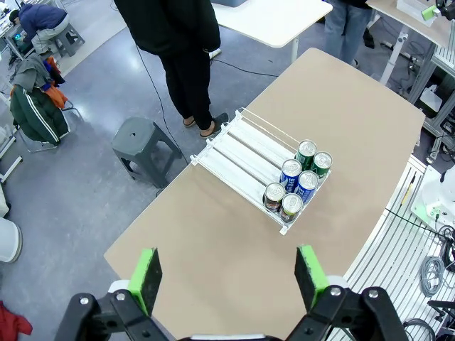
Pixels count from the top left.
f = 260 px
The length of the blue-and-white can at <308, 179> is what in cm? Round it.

7cm

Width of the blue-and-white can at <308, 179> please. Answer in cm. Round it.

5cm

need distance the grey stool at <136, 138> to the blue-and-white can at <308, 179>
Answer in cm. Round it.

117cm

